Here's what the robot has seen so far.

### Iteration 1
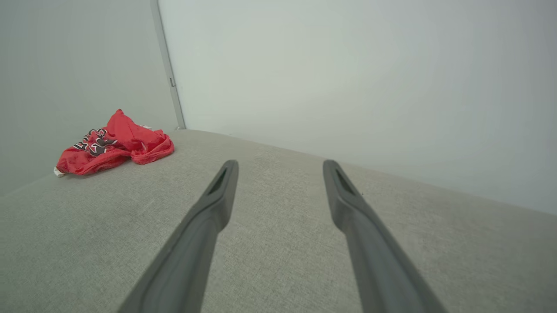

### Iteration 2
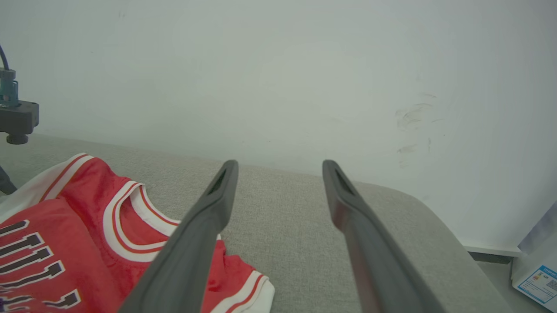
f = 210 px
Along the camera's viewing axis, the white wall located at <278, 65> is 50.2 cm out.
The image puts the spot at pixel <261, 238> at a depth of 25.5 cm.
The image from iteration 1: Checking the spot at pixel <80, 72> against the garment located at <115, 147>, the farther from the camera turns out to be the spot at pixel <80, 72>.
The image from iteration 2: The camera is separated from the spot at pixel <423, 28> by 44.1 cm.
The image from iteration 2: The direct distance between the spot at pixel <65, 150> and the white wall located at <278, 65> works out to 46.6 cm.
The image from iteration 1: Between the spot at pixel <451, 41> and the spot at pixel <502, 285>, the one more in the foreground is the spot at pixel <502, 285>.
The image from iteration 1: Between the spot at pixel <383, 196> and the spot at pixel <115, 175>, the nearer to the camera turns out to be the spot at pixel <383, 196>.
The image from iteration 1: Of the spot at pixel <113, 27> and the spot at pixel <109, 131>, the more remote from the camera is the spot at pixel <113, 27>.
